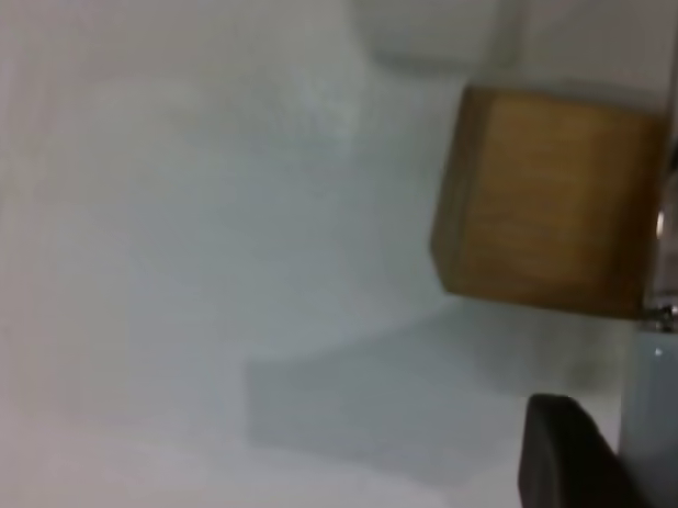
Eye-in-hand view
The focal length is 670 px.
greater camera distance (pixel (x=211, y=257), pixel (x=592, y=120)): Pixel (x=211, y=257)
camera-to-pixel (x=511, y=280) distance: 0.116 m
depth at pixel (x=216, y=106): 0.140 m
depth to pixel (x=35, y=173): 0.144 m
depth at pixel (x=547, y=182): 0.114 m
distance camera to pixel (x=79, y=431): 0.161 m
